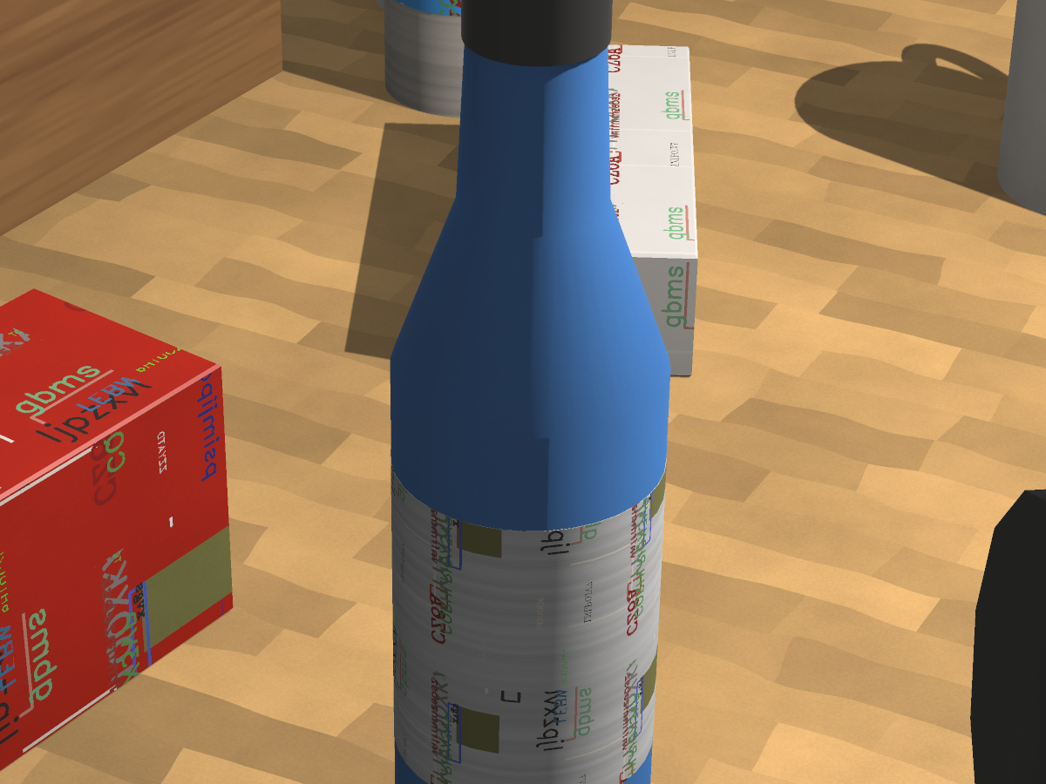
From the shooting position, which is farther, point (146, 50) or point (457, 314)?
point (146, 50)

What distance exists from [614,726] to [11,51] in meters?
0.394

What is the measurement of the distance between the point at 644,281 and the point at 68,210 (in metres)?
0.221

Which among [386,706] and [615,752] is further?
[386,706]

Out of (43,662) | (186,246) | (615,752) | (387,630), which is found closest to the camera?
(615,752)

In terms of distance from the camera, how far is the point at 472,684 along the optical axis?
0.604m

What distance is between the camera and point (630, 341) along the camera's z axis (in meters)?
0.575

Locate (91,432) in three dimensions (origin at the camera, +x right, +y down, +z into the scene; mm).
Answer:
(-106, 10, 681)

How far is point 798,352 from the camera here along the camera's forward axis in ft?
2.866

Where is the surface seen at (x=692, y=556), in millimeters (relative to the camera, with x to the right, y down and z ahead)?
(47, 46, 776)

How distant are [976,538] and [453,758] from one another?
0.738 ft

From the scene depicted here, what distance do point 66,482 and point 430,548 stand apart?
12.3cm

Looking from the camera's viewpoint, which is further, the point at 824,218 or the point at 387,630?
the point at 824,218

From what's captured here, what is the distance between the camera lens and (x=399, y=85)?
102.2 centimetres

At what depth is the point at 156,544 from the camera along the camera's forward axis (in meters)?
0.713

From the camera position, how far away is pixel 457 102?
39.87 inches

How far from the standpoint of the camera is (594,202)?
0.563 meters

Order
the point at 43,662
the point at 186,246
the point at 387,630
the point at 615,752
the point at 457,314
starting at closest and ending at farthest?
the point at 457,314 → the point at 615,752 → the point at 43,662 → the point at 387,630 → the point at 186,246

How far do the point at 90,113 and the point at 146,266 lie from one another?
0.071 meters

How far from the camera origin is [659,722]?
71.2 centimetres

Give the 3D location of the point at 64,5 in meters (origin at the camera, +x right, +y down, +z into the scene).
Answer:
(-0.153, -0.129, 0.926)

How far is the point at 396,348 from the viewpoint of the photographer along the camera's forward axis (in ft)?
1.940

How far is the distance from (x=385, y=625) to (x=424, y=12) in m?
0.322
